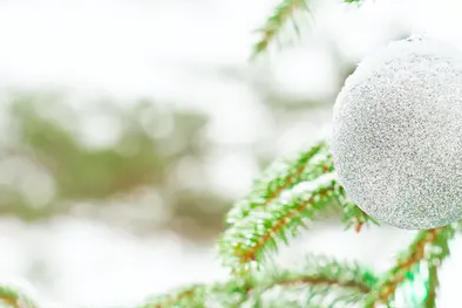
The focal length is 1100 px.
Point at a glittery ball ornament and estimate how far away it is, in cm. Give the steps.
Location: (420, 135)
Endpoints: (418, 228), (420, 36)
Size in the image = √((420 - 418)² + (228 - 36)²) = 192 px
Real size ≈ 7.7 cm
Distance = focal length × real size / size in the image = 1100 × 7.7 / 192 = 44.1 cm
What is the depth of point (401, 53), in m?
0.451
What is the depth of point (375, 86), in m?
0.441
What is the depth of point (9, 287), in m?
0.640
